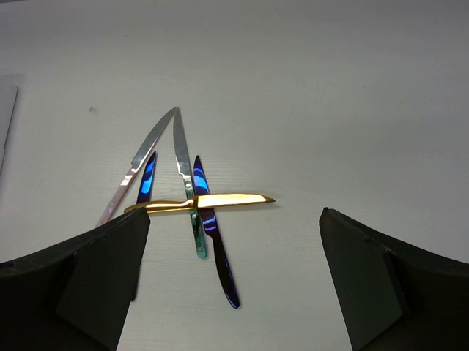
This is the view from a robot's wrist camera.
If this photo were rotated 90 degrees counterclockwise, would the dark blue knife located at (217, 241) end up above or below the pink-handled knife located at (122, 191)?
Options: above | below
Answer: above
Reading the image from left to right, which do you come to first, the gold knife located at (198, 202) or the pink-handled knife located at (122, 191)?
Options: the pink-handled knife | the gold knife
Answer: the pink-handled knife
